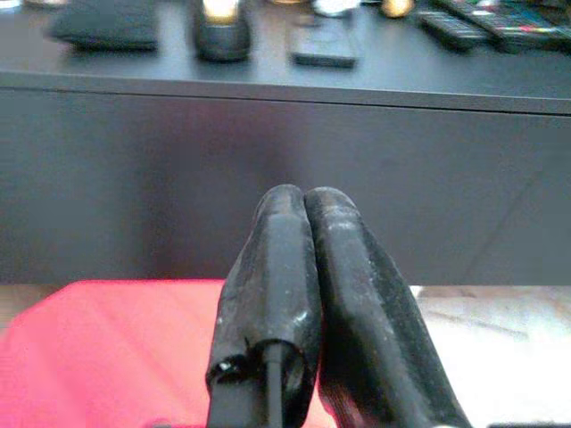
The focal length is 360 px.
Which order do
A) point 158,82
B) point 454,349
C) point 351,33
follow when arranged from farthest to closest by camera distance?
point 454,349 > point 351,33 > point 158,82

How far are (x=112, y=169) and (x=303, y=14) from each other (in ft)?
1.091

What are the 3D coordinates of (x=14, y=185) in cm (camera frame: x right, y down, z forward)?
(-29.3, -2.7, 39.4)

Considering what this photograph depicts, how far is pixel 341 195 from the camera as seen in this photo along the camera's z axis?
85mm

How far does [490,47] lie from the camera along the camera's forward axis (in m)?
0.474

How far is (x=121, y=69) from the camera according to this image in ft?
1.129

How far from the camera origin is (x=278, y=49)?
15.98 inches

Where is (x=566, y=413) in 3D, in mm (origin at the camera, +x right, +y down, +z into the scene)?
(551, 394, 699)

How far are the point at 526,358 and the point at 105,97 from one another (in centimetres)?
93.2

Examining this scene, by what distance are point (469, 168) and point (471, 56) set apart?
14.6 centimetres

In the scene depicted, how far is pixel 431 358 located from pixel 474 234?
0.505m

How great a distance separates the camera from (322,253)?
0.218 ft

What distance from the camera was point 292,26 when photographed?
17.76 inches

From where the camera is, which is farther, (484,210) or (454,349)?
(454,349)

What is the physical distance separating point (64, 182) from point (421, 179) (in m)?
0.404

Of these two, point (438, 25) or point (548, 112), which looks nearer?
point (548, 112)

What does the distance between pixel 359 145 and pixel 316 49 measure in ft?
0.384

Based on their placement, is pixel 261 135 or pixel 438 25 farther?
pixel 438 25

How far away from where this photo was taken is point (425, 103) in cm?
36.6

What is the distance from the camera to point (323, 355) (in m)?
0.061

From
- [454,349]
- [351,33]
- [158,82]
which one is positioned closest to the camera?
[158,82]

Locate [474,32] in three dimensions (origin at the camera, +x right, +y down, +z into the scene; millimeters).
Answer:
(253, -234, 470)

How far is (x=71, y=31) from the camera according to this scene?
35.8 centimetres
